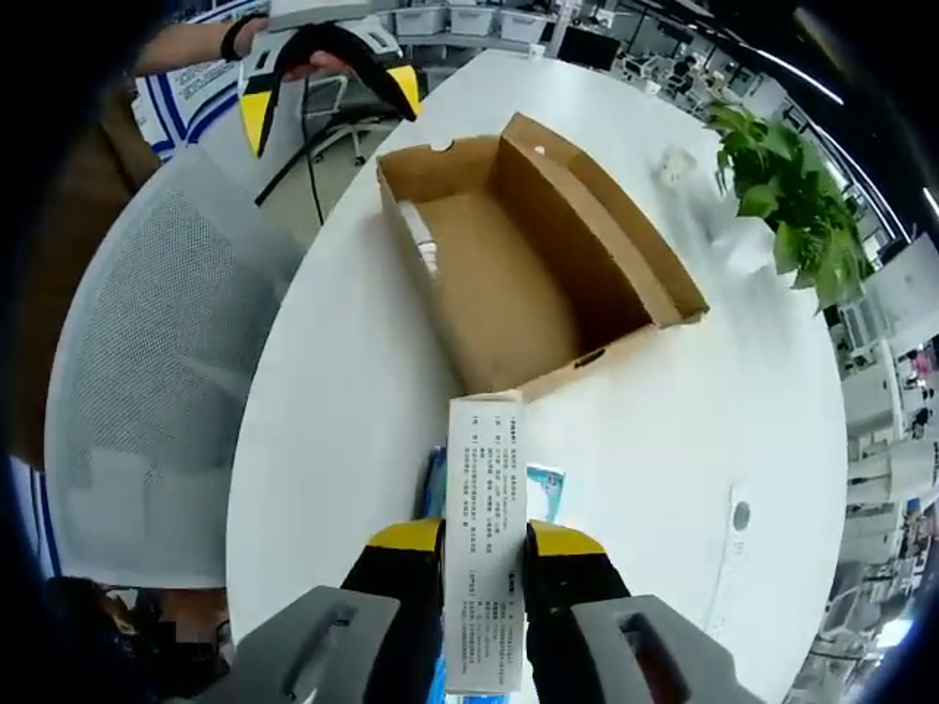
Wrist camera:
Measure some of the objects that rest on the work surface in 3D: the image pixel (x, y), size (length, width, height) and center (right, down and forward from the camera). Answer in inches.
brown cardboard box: [533, 267], [12.5, 12.0, 3.5], [3.4, -5.3, 12.1] in

